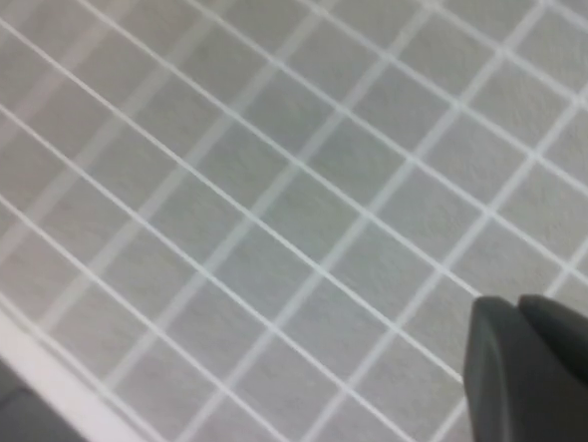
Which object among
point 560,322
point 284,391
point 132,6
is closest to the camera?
point 560,322

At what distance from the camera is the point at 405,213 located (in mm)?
319

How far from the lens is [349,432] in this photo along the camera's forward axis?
30.0 cm

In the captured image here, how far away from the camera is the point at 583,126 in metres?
0.32

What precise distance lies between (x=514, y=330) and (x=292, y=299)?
229 millimetres

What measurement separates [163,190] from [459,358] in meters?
0.18

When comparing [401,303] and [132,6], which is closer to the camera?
[401,303]

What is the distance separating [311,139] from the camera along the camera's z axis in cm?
33.0

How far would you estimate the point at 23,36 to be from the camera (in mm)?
353

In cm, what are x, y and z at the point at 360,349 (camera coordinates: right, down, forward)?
(3.4, 6.6, 30.7)

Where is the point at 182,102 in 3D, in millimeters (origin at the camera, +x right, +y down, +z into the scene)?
(-63, -67, 339)

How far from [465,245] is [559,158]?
0.222ft

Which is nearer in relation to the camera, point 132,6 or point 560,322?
point 560,322

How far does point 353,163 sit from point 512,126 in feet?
0.28

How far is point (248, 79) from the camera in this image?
339 millimetres

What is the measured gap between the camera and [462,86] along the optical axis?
0.33 m

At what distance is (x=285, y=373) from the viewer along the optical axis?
0.31 meters

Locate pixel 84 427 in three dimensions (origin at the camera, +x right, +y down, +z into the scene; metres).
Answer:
(-0.108, 0.106, 0.309)

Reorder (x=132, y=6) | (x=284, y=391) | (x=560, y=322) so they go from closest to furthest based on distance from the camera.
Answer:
(x=560, y=322), (x=284, y=391), (x=132, y=6)

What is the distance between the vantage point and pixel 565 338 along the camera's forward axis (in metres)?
0.09

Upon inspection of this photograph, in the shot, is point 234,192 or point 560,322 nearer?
point 560,322

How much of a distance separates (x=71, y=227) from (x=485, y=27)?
0.25 metres

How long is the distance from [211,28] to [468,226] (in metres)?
0.18
